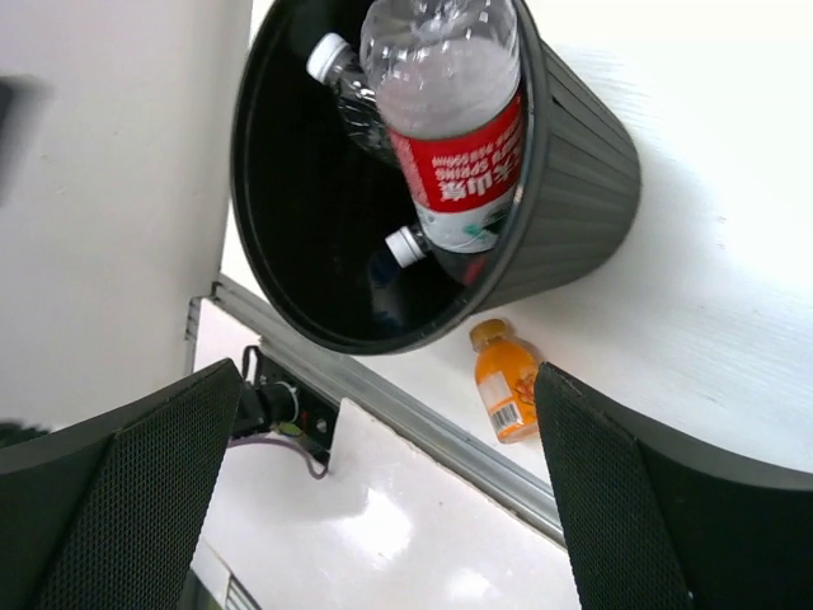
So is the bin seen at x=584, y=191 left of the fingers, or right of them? right
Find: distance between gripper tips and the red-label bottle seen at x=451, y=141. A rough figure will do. around 114 mm
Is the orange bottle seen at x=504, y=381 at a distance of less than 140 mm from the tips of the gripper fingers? nope
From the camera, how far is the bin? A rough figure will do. around 298 mm
